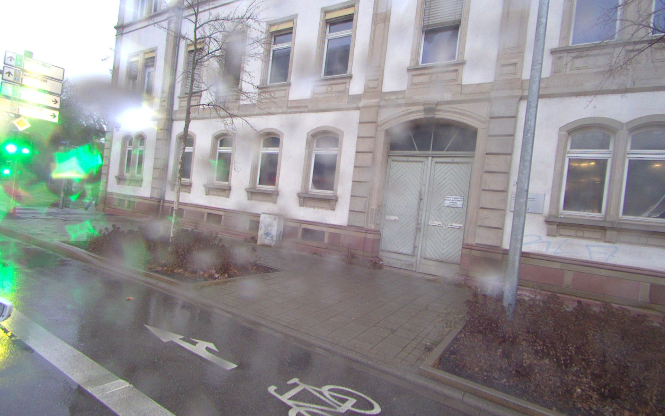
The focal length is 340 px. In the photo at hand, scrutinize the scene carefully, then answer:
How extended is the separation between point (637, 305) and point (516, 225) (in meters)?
2.60

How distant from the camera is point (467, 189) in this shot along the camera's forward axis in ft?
29.5

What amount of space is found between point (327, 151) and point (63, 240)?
293 inches

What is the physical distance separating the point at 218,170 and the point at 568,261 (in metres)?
12.1

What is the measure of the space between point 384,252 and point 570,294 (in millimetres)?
4578

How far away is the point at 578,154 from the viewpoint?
7.55 meters

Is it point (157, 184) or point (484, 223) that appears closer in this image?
point (484, 223)

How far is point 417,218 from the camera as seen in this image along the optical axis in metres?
9.66

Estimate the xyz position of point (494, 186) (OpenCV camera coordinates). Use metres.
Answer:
(3.84, -0.71, 8.18)

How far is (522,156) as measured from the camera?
7971 millimetres

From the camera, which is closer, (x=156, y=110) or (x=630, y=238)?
(x=630, y=238)

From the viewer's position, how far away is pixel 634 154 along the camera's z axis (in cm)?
706

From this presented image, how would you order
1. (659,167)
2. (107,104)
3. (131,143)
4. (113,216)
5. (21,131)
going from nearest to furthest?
(659,167) < (21,131) < (107,104) < (113,216) < (131,143)

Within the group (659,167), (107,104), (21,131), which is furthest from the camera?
(107,104)

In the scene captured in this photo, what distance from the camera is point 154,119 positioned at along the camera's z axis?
15.6 metres

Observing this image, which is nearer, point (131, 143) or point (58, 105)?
point (58, 105)

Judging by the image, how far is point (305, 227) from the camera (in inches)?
436

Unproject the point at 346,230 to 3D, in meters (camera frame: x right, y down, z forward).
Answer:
(0.38, 0.38, 10.27)

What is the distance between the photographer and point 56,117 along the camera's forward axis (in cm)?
1400

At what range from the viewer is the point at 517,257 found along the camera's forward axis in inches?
311

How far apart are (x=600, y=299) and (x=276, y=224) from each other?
28.3 feet

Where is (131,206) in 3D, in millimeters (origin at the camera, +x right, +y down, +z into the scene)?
(-9817, -490, 16559)

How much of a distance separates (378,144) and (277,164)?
3738mm
